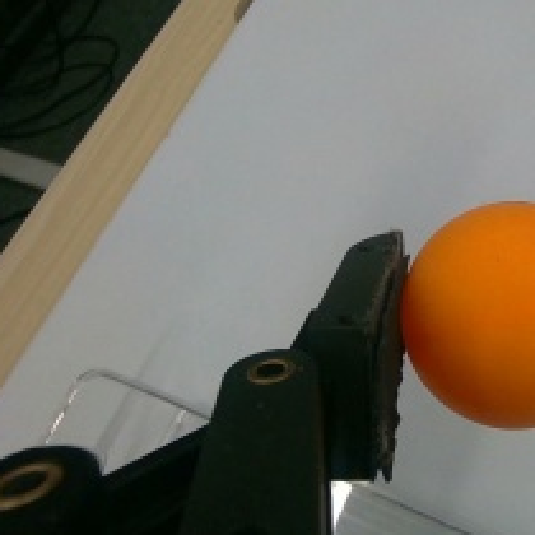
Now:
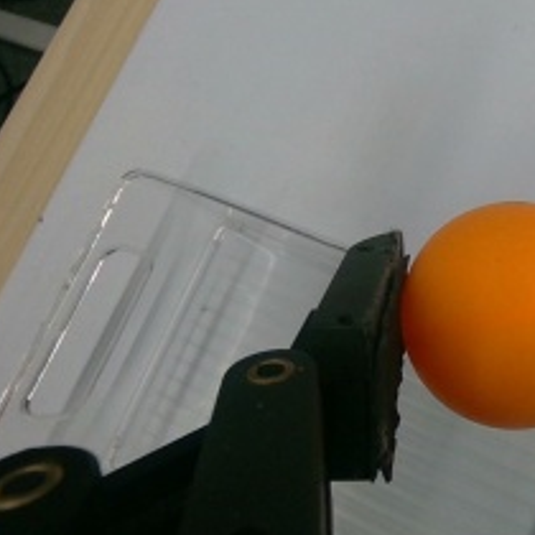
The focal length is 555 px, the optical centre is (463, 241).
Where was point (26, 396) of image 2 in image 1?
out of view
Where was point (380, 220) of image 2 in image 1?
hidden
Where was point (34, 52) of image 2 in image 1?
[26, 186]
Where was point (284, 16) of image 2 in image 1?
[260, 191]
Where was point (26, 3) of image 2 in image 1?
[24, 141]
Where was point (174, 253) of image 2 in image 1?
[132, 438]
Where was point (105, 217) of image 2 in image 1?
[64, 399]
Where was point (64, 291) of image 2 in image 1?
hidden
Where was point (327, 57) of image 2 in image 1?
[300, 232]
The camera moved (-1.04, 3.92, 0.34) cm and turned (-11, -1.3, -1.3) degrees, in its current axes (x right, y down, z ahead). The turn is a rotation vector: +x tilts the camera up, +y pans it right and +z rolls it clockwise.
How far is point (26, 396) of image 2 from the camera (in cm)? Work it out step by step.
Match in image 1: out of view, so can't triangulate
Depth ≈ 32.4 cm
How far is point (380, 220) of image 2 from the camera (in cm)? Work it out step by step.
Match in image 1: hidden, so can't triangulate
Depth ≈ 31.0 cm
